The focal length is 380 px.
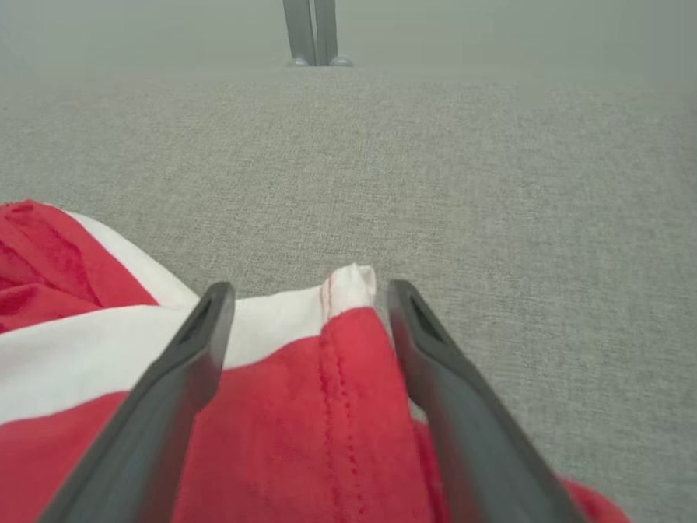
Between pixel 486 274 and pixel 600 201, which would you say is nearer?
pixel 486 274

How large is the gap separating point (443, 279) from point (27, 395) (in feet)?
0.559

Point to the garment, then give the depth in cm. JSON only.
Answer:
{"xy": [31, 356], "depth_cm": 12.2}

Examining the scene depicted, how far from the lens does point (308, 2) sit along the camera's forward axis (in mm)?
554

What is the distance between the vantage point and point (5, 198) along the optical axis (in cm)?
22.8

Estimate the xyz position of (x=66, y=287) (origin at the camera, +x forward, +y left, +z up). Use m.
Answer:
(0.147, 0.120, -0.011)

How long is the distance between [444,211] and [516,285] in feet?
0.168

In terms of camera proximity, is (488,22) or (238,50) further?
(238,50)

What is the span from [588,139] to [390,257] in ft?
0.493

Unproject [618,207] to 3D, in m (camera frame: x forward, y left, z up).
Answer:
(0.207, -0.133, 0.027)

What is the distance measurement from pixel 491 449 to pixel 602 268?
0.151 m

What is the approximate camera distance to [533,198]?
0.212 metres

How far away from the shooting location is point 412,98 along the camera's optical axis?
28.1cm

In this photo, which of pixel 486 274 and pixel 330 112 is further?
pixel 330 112

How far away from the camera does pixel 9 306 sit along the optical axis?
14.2cm

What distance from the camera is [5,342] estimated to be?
120 millimetres

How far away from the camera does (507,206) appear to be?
20.8 cm

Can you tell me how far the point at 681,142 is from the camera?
24.2 centimetres
